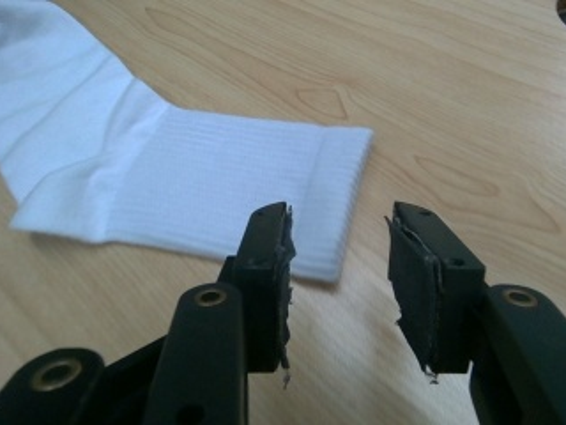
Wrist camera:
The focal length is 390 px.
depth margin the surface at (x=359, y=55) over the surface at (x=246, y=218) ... 3.4 centimeters.
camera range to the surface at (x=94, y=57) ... 22.9 centimeters.
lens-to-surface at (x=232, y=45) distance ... 21.7 centimeters.
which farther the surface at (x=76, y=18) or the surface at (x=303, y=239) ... The surface at (x=76, y=18).
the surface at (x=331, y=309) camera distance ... 14.1 centimeters.
